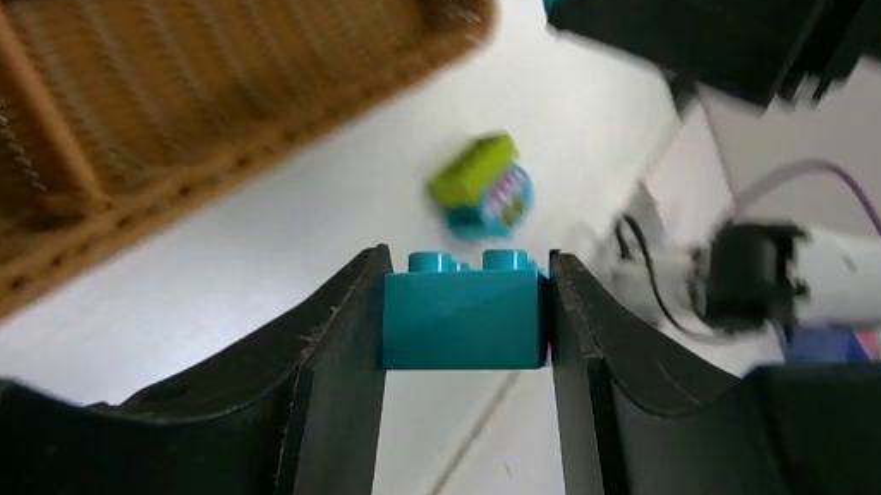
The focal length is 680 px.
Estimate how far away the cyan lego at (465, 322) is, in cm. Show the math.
Actual span ≈ 2.0 cm
Opposite edges: (465, 265), (465, 368)
Span in pixels = 368 - 265 = 103 px
Distance from the camera = focal length · actual span / span in pixels = 680 · 2.0 / 103 = 13.2 cm
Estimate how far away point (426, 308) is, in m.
0.13
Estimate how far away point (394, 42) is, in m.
0.43
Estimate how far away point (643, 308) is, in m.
0.60
